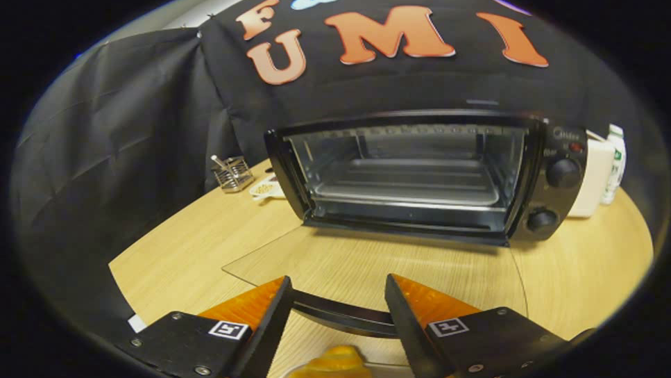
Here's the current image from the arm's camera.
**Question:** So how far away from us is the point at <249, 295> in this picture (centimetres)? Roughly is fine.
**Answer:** 11 cm

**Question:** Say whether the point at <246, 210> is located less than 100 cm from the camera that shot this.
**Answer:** Yes

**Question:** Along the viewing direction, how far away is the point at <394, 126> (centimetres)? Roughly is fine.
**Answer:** 22 cm

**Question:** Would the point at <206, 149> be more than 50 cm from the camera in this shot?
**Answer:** Yes

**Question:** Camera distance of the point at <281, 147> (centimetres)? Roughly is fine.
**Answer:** 30 cm

